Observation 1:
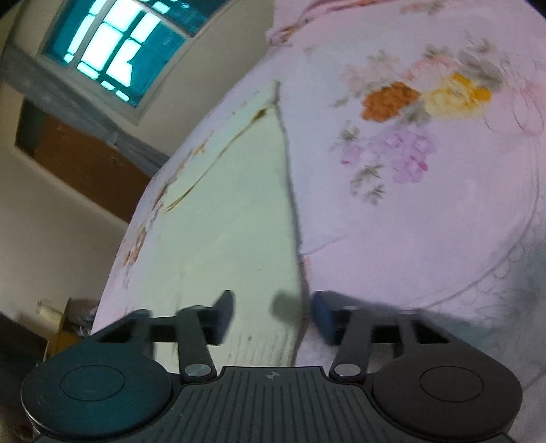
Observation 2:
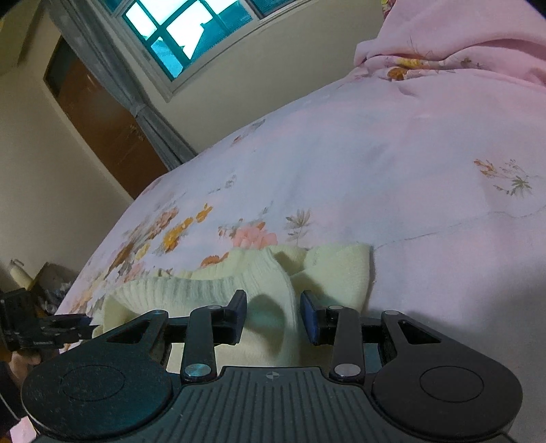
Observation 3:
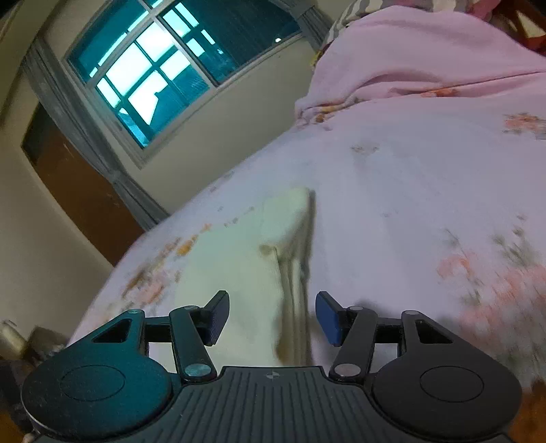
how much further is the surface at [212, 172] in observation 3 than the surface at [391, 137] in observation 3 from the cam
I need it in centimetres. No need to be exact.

149

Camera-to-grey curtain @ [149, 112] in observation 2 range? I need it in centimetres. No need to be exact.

155

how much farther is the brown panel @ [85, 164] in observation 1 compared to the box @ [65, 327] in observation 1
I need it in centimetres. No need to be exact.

59

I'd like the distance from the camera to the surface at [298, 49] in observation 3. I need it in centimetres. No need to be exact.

135

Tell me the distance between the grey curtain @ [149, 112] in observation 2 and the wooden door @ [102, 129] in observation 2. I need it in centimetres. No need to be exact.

77

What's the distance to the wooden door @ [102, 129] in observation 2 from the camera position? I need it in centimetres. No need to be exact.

184

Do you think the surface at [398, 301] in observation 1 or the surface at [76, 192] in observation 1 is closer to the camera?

surface at [398, 301] in observation 1

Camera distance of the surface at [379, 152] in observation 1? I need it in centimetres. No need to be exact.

18

